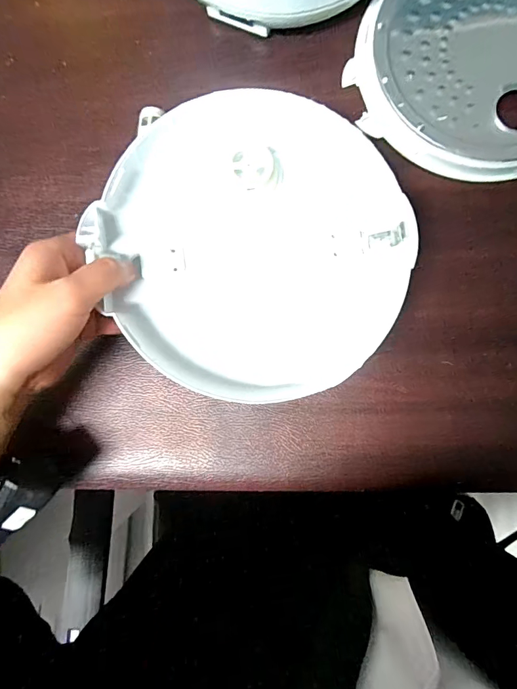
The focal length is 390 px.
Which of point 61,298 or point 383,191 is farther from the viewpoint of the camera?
point 383,191

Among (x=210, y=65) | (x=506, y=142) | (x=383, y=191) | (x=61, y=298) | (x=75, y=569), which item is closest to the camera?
(x=61, y=298)

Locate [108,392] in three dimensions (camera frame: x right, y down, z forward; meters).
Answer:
(-0.121, 0.039, 0.317)

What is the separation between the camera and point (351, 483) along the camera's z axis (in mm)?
308

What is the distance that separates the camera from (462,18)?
1.043 ft

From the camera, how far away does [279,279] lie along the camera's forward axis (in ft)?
0.95

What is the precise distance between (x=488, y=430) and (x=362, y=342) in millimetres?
141

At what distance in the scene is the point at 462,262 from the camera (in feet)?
1.05

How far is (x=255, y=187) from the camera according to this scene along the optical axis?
0.27 meters

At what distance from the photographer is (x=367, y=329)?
272mm

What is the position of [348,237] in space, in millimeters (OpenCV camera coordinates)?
(66, -78, 286)

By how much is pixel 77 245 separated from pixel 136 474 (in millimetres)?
177

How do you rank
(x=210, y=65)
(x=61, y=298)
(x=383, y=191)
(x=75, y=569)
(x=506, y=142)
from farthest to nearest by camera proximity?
1. (x=75, y=569)
2. (x=210, y=65)
3. (x=506, y=142)
4. (x=383, y=191)
5. (x=61, y=298)

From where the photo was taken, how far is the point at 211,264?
280 mm

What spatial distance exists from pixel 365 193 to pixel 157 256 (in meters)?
0.15

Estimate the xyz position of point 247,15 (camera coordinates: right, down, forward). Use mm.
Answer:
(-9, -270, 322)

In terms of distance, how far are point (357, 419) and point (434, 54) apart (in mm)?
299

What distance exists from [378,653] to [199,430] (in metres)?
0.18

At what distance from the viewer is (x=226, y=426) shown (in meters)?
0.31

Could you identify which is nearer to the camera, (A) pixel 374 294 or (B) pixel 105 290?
(B) pixel 105 290

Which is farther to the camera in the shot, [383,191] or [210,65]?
[210,65]

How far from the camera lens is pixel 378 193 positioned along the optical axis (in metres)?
0.27

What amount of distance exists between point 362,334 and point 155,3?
1.116 ft
